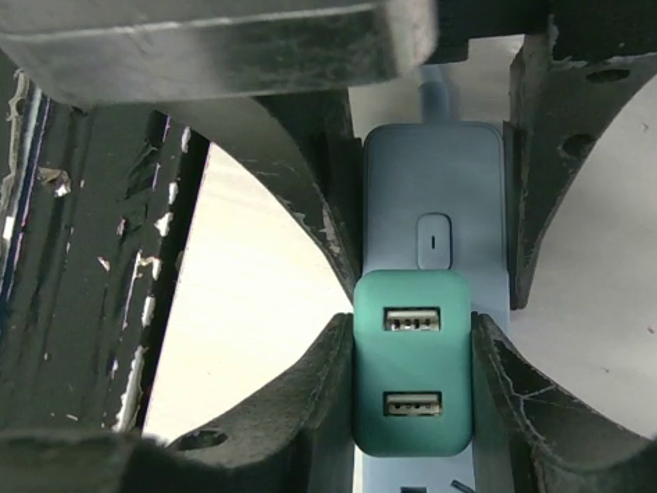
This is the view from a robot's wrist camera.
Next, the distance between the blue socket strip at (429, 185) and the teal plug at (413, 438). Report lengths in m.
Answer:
About 0.084m, straight-line.
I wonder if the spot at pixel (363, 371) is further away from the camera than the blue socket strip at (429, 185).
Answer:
No.
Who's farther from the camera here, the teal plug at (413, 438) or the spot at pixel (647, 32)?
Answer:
The teal plug at (413, 438) is the farther one.
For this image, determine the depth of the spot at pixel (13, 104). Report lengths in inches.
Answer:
It's 9.8in away.
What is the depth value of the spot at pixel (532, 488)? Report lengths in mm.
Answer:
The spot at pixel (532, 488) sits about 58mm away.
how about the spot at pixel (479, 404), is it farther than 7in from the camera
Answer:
No.
